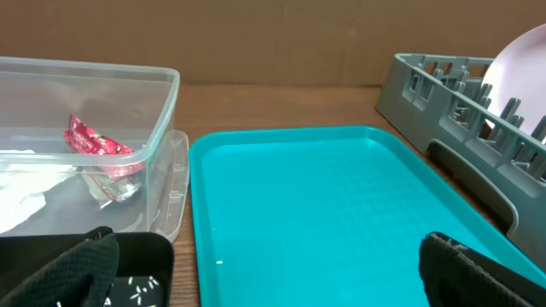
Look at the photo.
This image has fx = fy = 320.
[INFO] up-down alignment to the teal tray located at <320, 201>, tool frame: 15.3cm down
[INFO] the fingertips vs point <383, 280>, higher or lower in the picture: higher
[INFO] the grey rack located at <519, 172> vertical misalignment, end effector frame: 11.7cm down
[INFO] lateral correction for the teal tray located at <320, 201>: 5.5cm right
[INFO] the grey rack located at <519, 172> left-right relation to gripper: right
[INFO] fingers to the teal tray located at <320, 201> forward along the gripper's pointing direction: 21.4cm
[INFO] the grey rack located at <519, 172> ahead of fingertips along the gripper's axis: 21.8cm
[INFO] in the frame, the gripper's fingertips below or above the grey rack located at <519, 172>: below
